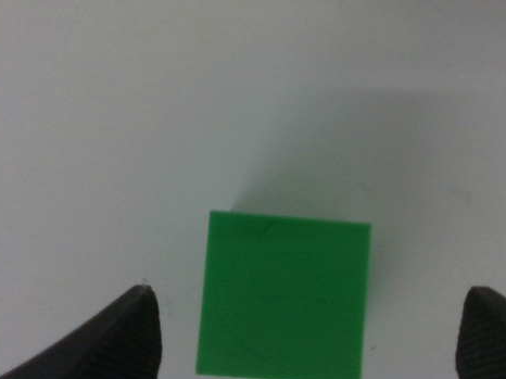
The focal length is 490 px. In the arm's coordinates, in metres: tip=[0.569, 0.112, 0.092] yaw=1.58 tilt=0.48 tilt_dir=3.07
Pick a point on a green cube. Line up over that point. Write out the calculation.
Green cube: pixel (287, 262)
Where the gripper would land: (296, 318)
Offset right in the image ≈ -0.003 m
Offset up in the image ≈ 0.017 m
Image right, in the arm's axes = (cos(yaw), sin(yaw)) = (cos(1.58), sin(1.58)) = (-0.009, 1.000)
Image up, in the arm's axes = (-sin(yaw), cos(yaw)) = (-1.000, -0.009)
Move = offset right * image right + offset up * image up = -0.003 * (-0.009, 1.000) + 0.017 * (-1.000, -0.009) = (-0.017, -0.003) m
Goal = tip + move = (0.569, 0.112) + (-0.017, -0.003) = (0.552, 0.109) m
Distance to move = sqrt((-0.017)^2 + (-0.003)^2) = 0.017 m
Lined up before moving (within 0.02 m)? 0.017 < 0.02, so yes
